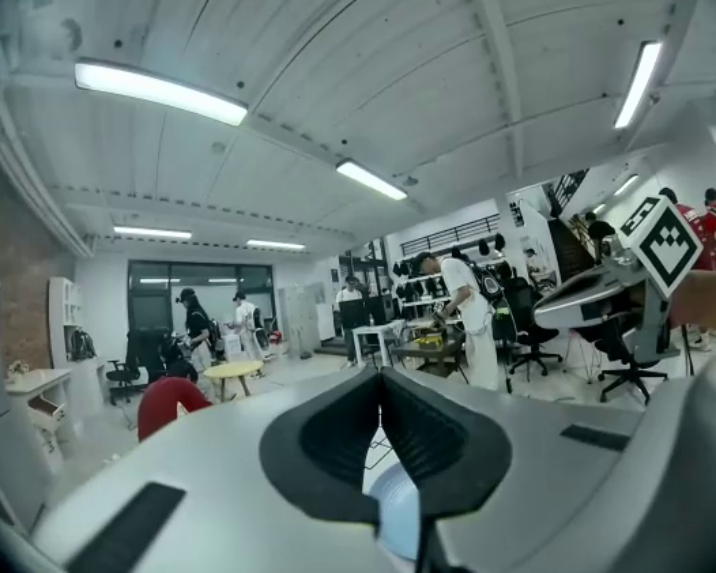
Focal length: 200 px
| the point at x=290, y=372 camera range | 386 cm |
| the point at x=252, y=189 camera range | 257 cm |
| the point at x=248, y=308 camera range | 389 cm |
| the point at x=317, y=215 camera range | 376 cm |
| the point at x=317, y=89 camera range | 125 cm |
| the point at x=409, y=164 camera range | 242 cm |
